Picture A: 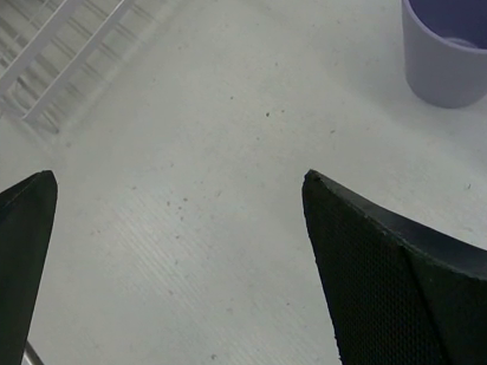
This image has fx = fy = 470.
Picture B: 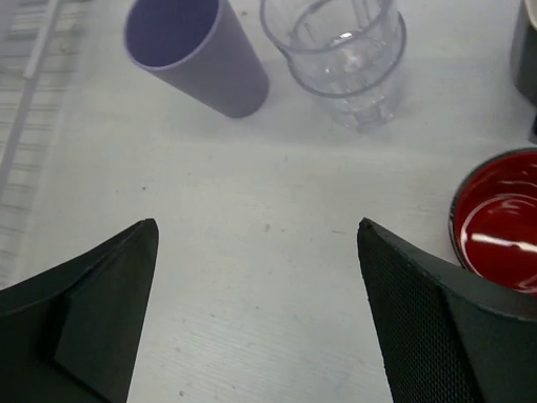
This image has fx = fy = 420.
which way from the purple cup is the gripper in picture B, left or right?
right
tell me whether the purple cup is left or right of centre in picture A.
right
